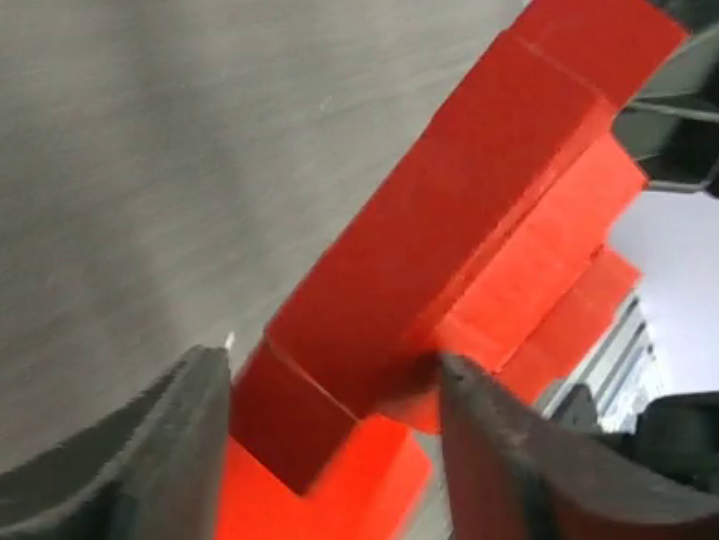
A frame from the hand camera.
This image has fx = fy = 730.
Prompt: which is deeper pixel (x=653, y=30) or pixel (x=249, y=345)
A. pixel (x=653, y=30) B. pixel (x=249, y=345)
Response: B

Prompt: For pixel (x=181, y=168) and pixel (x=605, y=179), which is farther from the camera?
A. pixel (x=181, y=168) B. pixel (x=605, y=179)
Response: A

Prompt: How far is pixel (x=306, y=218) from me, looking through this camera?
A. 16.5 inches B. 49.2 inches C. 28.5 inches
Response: A

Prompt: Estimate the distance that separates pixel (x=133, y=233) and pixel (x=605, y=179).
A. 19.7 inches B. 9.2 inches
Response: B

